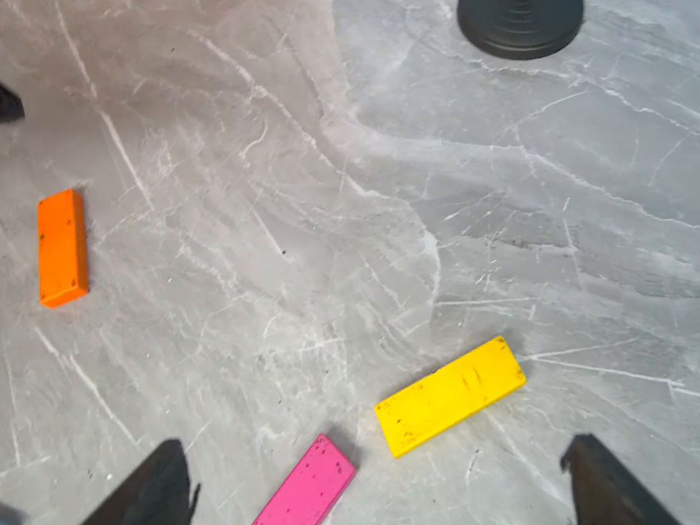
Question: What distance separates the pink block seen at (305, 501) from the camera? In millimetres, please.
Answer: 274

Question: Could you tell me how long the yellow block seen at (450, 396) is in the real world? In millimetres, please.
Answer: 90

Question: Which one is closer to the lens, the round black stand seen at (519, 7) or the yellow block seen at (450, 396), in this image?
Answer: yellow block

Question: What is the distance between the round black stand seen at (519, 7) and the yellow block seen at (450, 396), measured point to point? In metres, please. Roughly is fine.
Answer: 0.32

